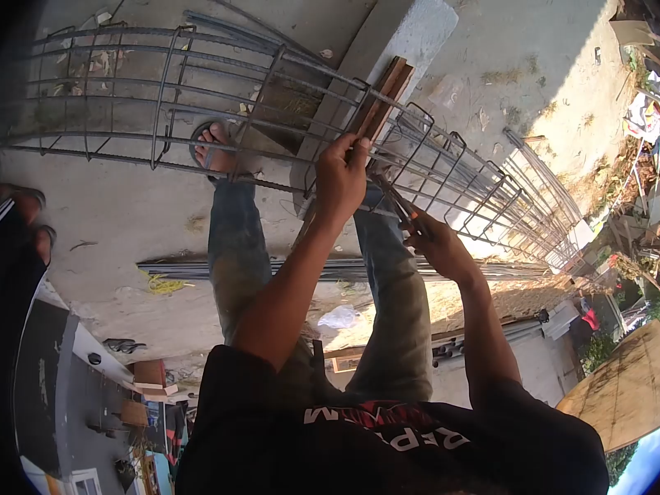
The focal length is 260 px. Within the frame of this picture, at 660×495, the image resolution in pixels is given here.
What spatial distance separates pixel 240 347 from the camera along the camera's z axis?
1.063 feet

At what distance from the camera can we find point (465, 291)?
359 millimetres

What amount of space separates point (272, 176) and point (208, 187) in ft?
0.68

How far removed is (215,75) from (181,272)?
31.05 inches

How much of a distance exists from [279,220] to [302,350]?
2.004ft

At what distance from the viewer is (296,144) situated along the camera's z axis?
2.198ft

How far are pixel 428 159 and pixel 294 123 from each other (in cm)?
48.6

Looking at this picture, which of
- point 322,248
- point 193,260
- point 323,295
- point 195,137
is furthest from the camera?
point 323,295

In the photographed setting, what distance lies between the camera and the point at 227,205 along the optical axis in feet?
1.73

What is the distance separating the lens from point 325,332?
6.263 ft

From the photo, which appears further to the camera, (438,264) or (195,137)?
(195,137)

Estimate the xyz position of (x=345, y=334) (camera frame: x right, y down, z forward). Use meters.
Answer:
(0.123, 0.733, 2.045)

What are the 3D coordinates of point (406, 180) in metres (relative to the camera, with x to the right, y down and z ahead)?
(0.290, -0.256, 0.915)

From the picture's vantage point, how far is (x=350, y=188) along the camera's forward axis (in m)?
0.33

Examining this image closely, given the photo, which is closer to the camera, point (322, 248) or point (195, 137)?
point (322, 248)

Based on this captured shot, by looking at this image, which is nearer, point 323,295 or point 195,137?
point 195,137

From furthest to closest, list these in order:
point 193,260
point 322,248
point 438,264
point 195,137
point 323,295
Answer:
1. point 323,295
2. point 193,260
3. point 195,137
4. point 438,264
5. point 322,248

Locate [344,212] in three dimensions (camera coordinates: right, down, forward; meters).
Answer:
(0.018, -0.045, 0.331)

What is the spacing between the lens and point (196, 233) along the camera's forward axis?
81.9 cm

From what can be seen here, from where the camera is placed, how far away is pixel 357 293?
1543 millimetres

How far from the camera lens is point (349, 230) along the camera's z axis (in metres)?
1.07

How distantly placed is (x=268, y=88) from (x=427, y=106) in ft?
1.61

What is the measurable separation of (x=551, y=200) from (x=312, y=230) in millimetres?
1735
